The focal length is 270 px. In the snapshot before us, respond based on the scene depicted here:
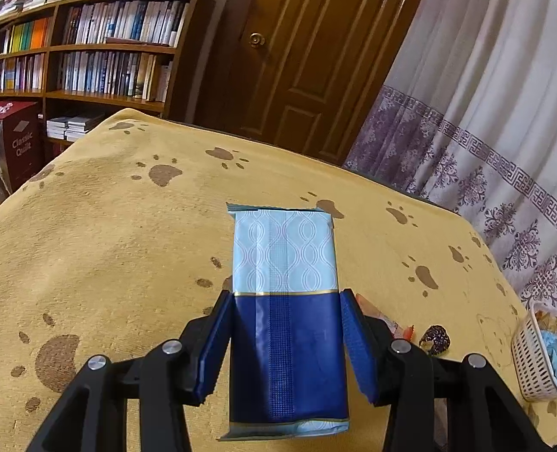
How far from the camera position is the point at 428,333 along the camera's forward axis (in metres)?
0.213

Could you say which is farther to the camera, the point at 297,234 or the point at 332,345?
the point at 297,234

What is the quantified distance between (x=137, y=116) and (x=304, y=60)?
95.4cm

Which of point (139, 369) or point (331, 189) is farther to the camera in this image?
point (331, 189)

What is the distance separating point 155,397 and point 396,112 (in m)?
1.059

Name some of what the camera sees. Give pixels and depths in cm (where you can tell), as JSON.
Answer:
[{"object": "door", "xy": [311, 43], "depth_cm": 99.7}, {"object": "yellow paw-print tablecloth", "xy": [117, 245], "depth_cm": 19.8}, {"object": "bookshelf", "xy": [87, 56]}]

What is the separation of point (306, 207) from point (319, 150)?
3.431 feet

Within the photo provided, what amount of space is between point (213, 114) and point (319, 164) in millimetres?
970

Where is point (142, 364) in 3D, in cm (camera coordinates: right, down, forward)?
(-4.2, 4.2, 6.5)

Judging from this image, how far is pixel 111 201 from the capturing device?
0.754ft

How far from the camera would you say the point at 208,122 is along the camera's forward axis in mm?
1241

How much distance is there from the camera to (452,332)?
24.9 cm

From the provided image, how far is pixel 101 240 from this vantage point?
19.4 cm

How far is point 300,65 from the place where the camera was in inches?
41.87

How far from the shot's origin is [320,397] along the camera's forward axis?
91mm

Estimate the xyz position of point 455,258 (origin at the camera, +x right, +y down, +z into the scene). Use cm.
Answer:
(30.5, 5.6, 38.3)

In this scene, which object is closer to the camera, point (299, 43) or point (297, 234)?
point (297, 234)

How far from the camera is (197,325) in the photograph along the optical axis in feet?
0.294
